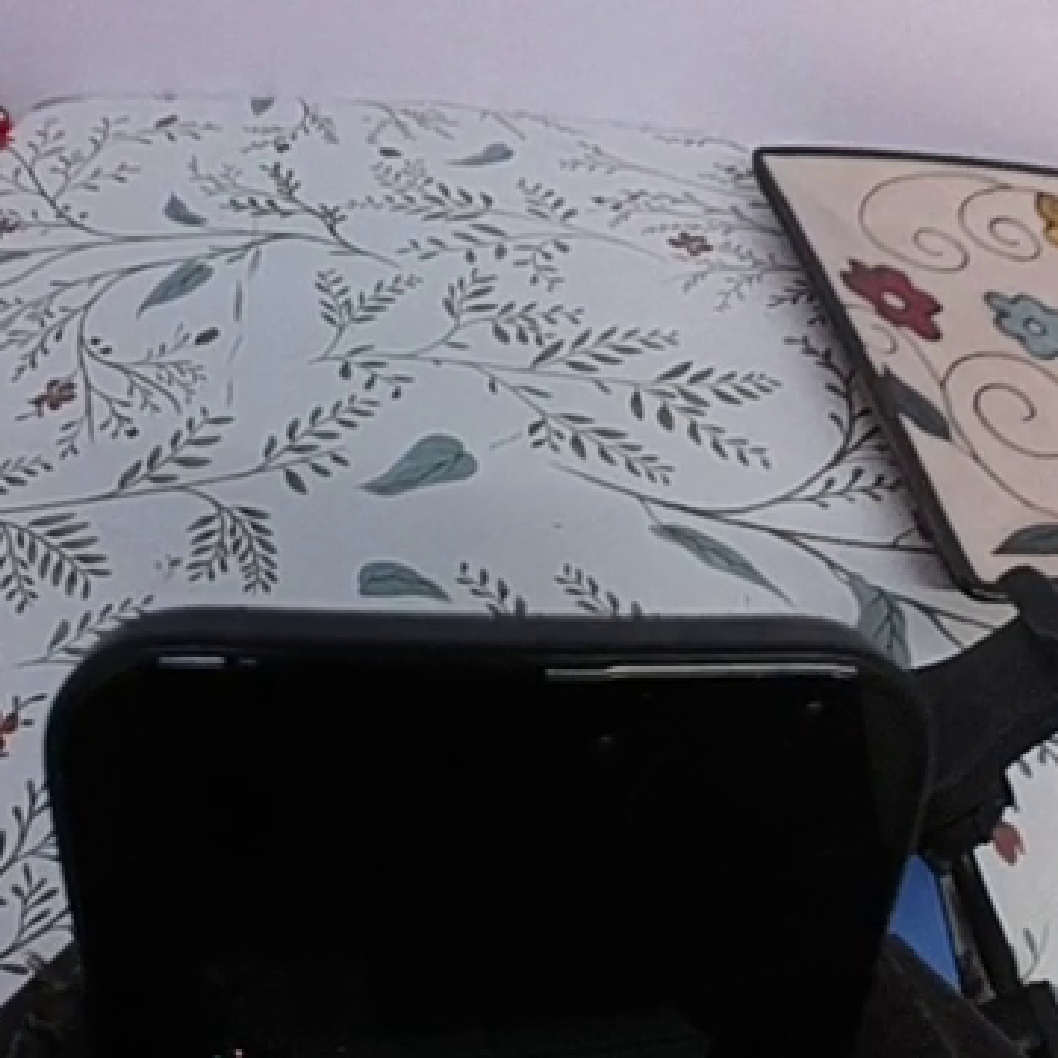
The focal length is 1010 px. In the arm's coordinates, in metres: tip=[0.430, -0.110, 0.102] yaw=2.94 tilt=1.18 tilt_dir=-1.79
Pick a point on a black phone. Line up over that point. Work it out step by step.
Black phone: at (408, 870)
Spot straight below the gripper: (483, 998)
Error right in the picture ≈ -0.007 m
Error up in the picture ≈ 0.004 m
Picture right, in the arm's axes = (cos(yaw), sin(yaw)) = (cos(2.94), sin(2.94)) = (-0.980, 0.200)
Picture up, in the arm's axes = (-sin(yaw), cos(yaw)) = (-0.200, -0.980)
Move = error right · picture right + error up · picture up = -0.007 · (-0.980, 0.200) + 0.004 · (-0.200, -0.980) = (0.006, -0.005) m
Target = tip + move = (0.430, -0.110) + (0.006, -0.005) = (0.436, -0.115) m
Distance to move = √(0.006² + (-0.005)²) = 0.008 m
Lined up before moving (within 0.02 m)? 0.008 < 0.02, so yes
